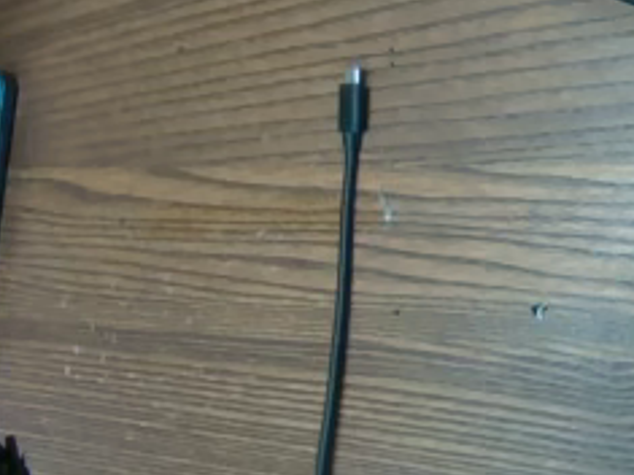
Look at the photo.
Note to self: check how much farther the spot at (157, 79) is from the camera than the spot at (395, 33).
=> 0.059 m
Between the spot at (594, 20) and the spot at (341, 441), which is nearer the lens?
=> the spot at (594, 20)
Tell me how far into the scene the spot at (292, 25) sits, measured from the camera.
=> 0.377 m
